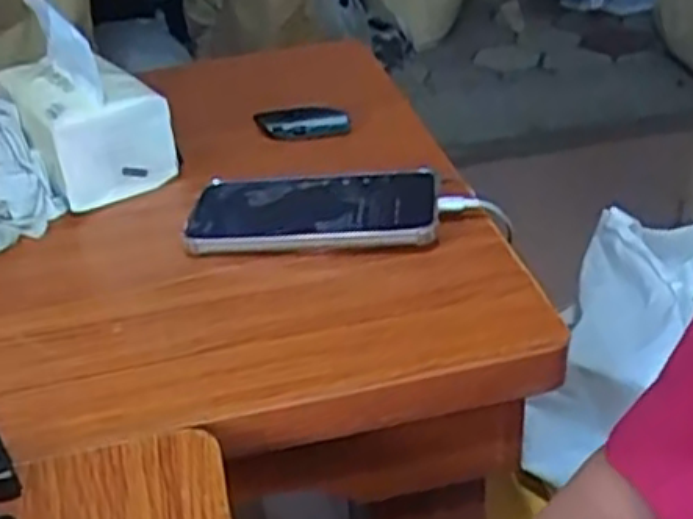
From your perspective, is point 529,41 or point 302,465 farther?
point 529,41

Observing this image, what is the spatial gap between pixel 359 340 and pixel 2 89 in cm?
36.8

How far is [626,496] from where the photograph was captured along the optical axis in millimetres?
368

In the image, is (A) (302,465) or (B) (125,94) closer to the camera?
(A) (302,465)

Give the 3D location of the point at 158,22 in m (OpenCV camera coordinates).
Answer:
(-0.484, -0.611, 2.314)

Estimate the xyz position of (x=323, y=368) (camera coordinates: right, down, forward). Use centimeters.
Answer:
(-1.3, 5.9, 49.1)

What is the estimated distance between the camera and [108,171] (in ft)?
2.108

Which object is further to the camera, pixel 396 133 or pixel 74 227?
pixel 396 133

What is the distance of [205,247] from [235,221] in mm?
30

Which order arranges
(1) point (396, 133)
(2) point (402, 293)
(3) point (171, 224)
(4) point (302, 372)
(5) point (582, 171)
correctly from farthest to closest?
(5) point (582, 171) > (1) point (396, 133) > (3) point (171, 224) > (2) point (402, 293) > (4) point (302, 372)

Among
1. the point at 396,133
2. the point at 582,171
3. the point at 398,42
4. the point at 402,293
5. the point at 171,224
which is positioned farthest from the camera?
the point at 398,42

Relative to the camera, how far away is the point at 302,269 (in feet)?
1.866

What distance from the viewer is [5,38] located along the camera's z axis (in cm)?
141.1

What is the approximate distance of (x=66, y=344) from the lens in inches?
20.64

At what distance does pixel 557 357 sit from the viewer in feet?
1.630

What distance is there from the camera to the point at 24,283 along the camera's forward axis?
1.917 ft

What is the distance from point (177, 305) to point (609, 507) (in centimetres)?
28.4

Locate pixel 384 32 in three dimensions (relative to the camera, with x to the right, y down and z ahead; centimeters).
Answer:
(8.7, -52.8, 209.4)

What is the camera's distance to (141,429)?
465mm

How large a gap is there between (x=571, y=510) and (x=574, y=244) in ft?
4.805

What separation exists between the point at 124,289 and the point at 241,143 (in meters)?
0.207

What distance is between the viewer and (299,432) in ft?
1.588

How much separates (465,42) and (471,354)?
6.063 feet
